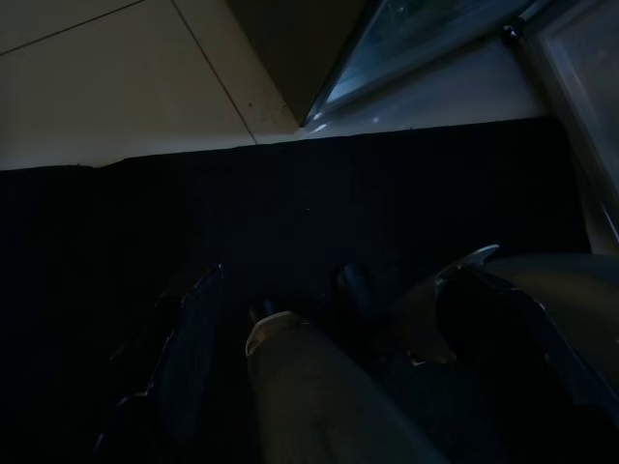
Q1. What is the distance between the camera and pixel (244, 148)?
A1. around 67.1cm

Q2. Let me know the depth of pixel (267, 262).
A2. around 65.2cm

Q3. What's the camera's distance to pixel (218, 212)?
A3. around 64.4cm

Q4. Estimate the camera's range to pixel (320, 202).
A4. around 69.4cm

